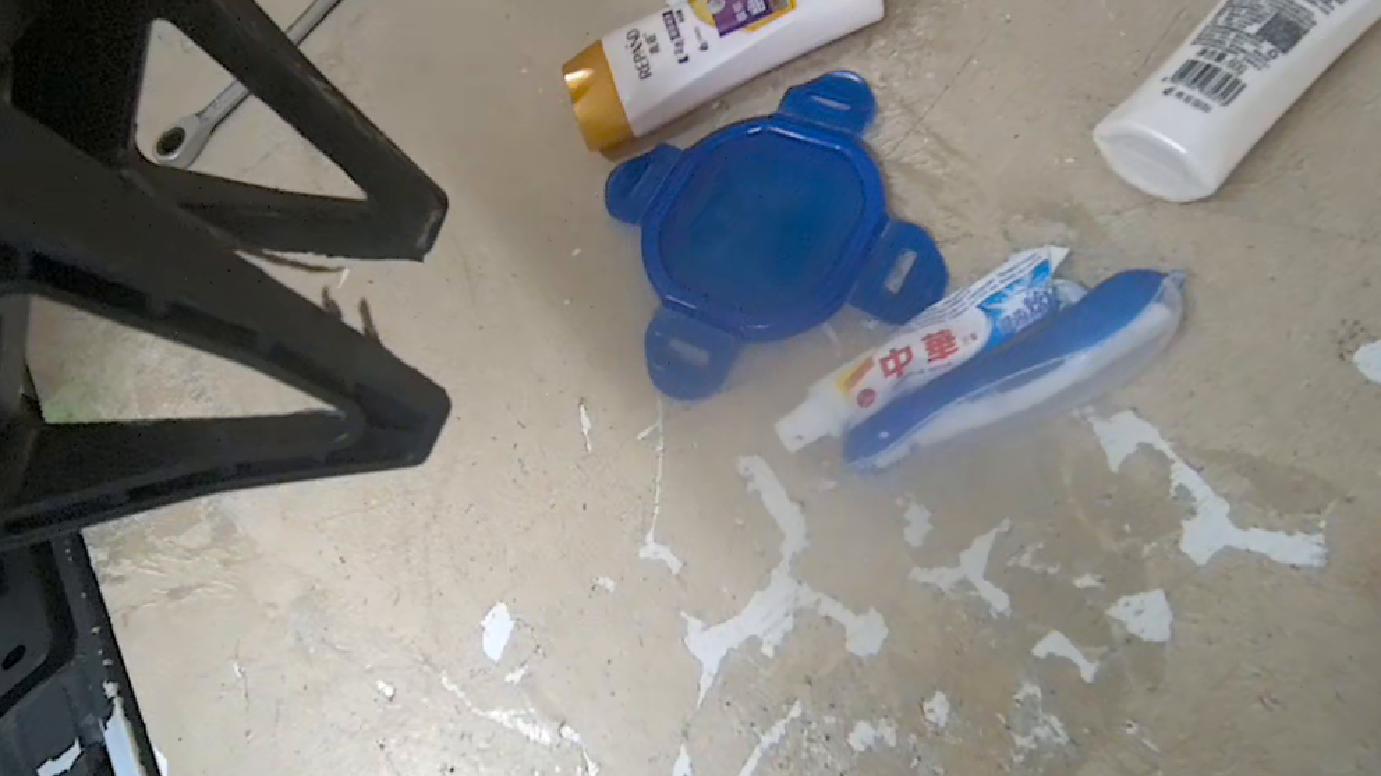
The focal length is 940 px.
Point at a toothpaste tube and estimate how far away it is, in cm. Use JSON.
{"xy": [1008, 300], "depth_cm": 28.5}
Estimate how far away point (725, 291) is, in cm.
32.7
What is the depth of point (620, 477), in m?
0.32
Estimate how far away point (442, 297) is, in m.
0.37
